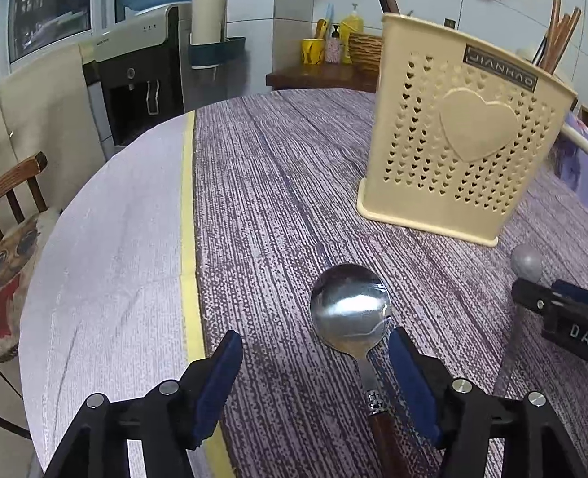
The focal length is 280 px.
The camera sees the cream perforated utensil holder at pixel column 462, row 139 at a depth of 14.5 cm.
Comparing how far the point at column 225, row 248 and the point at column 334, row 373 are from the camera, the nearer is the point at column 334, row 373.
From where the picture was taken, the metal spoon at pixel column 353, row 307 is about 13.2 cm away.
Seen from the camera, of the point at column 142, row 253 and the point at column 328, row 337 the further one is the point at column 142, row 253.
The actual distance between the cream perforated utensil holder at pixel column 462, row 139 and the metal spoon at pixel column 353, row 307 is close to 12.8 cm.
The camera is separated from the point at column 270, row 395 by 11.7 cm.
